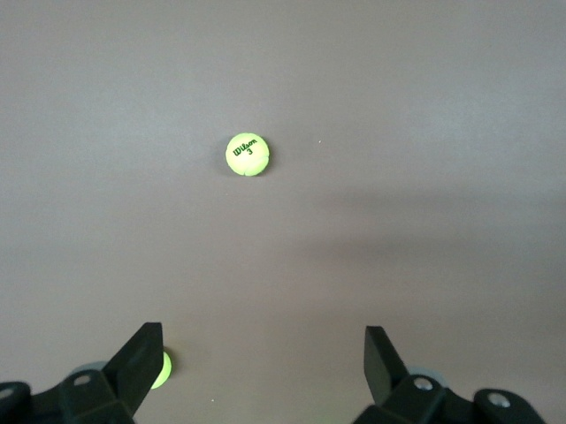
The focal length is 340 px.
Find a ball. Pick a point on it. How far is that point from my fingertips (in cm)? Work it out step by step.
Where the fingertips would meet: pixel (264, 345), depth ≈ 16.4 cm
Ball: pixel (248, 155), depth ≈ 52.5 cm
Ahead = object depth − fingertip depth = 52.5 − 16.4 = 36.1 cm
Right of the fingertips ≈ -4.6 cm
Down from the fingertips ≈ -15.5 cm
Straight-line distance = √(ahead² + right² + down²) = √(36.1² + (-4.6)² + (-15.5)²) = 39.6 cm
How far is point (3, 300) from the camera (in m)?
0.61
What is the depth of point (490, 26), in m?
0.56
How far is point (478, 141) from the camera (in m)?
0.59
